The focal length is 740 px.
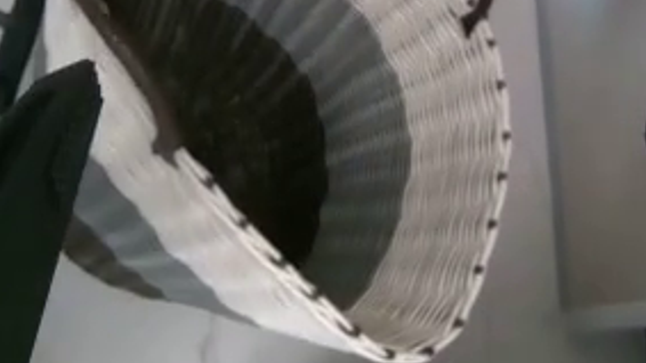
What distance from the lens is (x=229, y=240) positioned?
51.6 cm

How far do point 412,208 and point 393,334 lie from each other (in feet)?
0.49

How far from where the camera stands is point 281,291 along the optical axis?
0.53 m

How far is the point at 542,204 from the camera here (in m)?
1.30

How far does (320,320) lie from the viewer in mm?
522

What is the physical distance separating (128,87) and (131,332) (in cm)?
51.5

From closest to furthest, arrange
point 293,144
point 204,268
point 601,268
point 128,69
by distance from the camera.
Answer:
1. point 128,69
2. point 204,268
3. point 293,144
4. point 601,268

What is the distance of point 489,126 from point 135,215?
30.9 centimetres

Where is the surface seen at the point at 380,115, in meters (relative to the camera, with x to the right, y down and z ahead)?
(0.061, -0.072, 0.788)

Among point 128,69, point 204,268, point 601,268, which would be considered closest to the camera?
point 128,69

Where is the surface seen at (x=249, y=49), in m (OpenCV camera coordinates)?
(-0.090, -0.165, 0.908)

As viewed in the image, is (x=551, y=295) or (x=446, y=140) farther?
(x=551, y=295)

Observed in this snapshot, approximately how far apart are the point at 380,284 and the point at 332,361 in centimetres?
35.9

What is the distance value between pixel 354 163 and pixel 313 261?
0.12 m

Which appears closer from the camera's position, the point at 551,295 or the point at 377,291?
the point at 377,291

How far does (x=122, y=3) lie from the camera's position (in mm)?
851

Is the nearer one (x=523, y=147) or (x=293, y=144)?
(x=293, y=144)

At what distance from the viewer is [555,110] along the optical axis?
1.34 m

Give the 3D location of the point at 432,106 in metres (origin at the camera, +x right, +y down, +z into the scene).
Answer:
(0.107, -0.074, 0.715)

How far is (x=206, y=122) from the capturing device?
99.6 centimetres

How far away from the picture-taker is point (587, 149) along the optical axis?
1.27m

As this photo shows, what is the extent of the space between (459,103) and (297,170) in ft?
0.97

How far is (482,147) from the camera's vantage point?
64.7 centimetres
